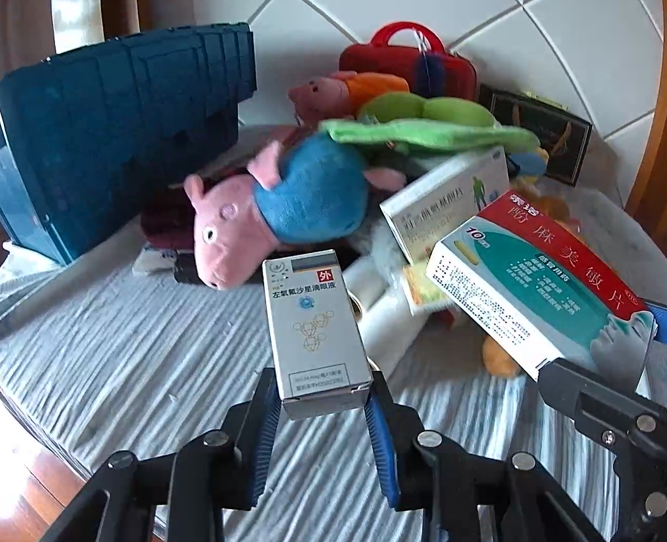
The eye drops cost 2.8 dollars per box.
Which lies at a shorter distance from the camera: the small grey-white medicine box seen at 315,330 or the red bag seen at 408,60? The small grey-white medicine box.
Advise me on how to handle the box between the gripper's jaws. Grip it gently by its sides so the thin cardboard isn't crushed, and lower it slowly.
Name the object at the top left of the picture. It is a dark blue plastic storage bin.
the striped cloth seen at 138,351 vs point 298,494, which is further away The striped cloth seen at 138,351.
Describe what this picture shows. A black gripper holds a small white medicine box above a striped cloth, with plush toys, other medicine boxes, a dark blue bin and a red case behind it.
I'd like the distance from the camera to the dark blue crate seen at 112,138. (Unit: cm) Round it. 32 centimetres.
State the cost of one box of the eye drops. One box of the eye drops costs 2.8 dollars.
